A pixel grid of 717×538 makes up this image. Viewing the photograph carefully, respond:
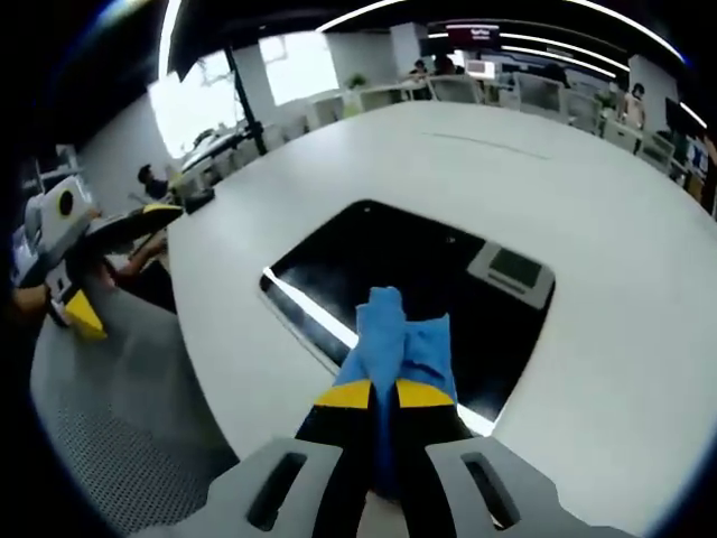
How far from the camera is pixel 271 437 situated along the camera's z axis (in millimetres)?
119

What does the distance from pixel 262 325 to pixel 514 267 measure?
21.4 cm

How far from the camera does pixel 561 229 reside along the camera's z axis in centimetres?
19.3

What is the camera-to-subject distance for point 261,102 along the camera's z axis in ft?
10.514

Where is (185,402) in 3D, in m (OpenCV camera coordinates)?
(-0.157, 0.108, 0.132)

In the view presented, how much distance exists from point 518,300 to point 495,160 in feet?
0.959

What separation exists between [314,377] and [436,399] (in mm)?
92

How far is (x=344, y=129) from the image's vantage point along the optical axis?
63.9cm

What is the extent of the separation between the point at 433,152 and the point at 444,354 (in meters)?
0.366

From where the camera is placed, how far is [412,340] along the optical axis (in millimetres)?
126

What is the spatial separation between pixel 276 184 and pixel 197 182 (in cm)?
181.0

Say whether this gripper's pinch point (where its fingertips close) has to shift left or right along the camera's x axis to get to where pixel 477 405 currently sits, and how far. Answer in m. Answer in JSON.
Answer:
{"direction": "right", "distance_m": 0.048}

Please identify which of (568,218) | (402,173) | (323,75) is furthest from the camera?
(323,75)

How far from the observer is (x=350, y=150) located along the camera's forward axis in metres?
0.455

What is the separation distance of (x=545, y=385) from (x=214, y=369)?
0.251m

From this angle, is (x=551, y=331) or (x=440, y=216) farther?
(x=440, y=216)

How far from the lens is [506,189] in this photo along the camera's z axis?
25.7 centimetres

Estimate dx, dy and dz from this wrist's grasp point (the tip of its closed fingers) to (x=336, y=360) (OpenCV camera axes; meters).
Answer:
(-0.034, 0.000, 0.019)

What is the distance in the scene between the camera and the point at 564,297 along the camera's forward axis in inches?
5.66

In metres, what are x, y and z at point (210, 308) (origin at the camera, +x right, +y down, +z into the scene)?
(-0.173, 0.037, 0.212)

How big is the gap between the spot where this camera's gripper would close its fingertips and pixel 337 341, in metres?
0.045

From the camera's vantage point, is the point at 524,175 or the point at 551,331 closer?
the point at 551,331

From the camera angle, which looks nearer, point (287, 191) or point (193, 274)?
point (193, 274)

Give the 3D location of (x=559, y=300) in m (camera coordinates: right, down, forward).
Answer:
(0.148, 0.021, 0.143)

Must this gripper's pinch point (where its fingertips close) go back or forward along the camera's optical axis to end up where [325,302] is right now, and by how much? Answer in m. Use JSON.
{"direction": "forward", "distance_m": 0.054}

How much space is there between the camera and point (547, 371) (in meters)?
0.113

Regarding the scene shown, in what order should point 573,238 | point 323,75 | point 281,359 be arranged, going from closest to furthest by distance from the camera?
point 281,359 → point 573,238 → point 323,75
